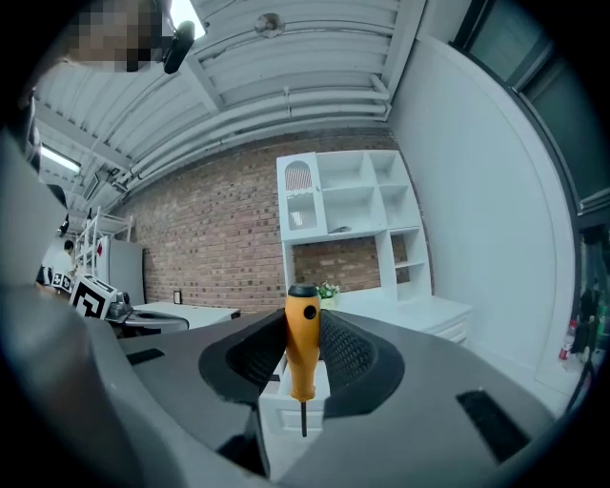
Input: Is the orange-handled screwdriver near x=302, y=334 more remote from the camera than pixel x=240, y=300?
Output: No
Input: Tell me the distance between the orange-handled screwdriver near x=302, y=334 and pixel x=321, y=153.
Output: Best guess: 117.6 centimeters.
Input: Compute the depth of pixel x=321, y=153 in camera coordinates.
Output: I'd estimate 99.8 centimeters.
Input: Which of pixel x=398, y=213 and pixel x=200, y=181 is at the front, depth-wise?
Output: Pixel x=398, y=213, I think.
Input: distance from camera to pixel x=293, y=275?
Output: I'd estimate 111.8 centimeters.
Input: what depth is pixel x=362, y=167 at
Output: Close to 108.8 centimeters.
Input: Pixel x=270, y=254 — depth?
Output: Roughly 124.6 centimeters.
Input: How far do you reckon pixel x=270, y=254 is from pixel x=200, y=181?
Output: approx 127.1 centimeters
